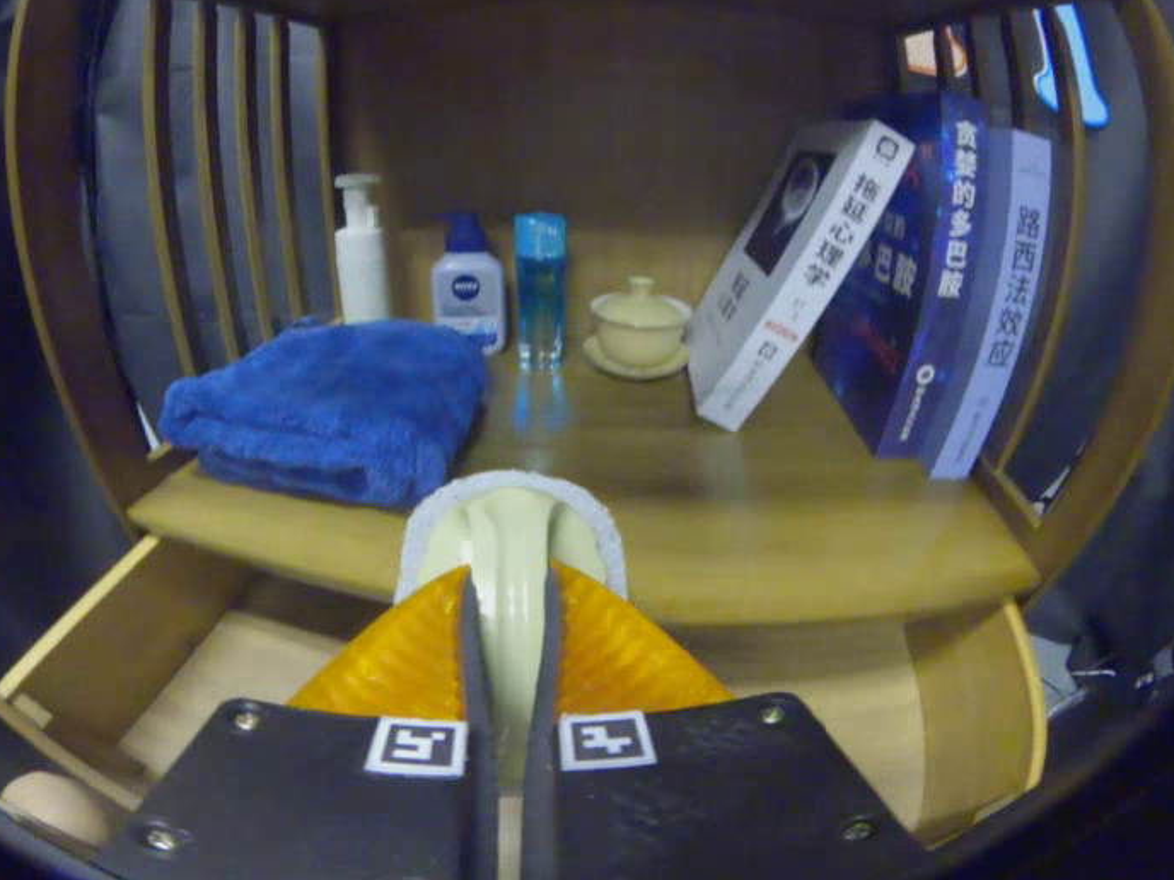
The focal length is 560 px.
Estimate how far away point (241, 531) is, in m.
0.27
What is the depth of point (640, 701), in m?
0.08
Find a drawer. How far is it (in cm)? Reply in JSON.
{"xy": [123, 652], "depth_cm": 23.4}
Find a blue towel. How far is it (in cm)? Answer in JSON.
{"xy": [337, 405], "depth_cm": 28.8}
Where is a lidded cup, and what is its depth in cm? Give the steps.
Pixel: (639, 328)
Opposite edges: (592, 325), (684, 332)
Apparent size = √((684 - 592)² + (332 - 325)²) = 92 px
Actual size ≈ 7.1 cm
Distance from the camera = focal length · actual size / apparent size = 560 · 7.1 / 92 = 43.2 cm
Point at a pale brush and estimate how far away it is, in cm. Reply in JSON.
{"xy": [512, 538], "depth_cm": 13.9}
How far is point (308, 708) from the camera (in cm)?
7.2
